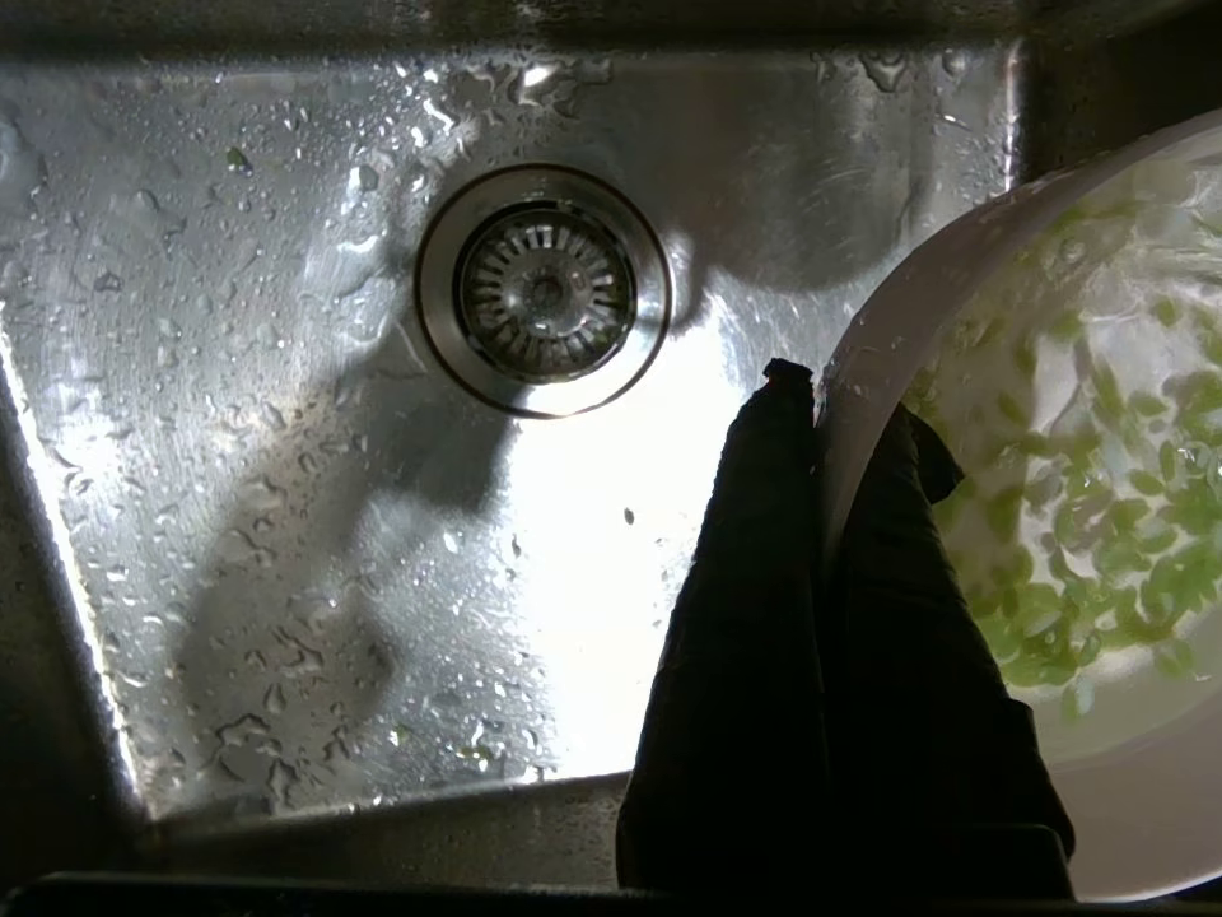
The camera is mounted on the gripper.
Planning a pinch grasp: is the drain @ (544, 288) narrower than the 4.6 centimetres finger gap? No
Checking: how far is the drain @ (544, 288) from my camera right now? A rough figure will do. Don't use digits. Thirty-nine centimetres
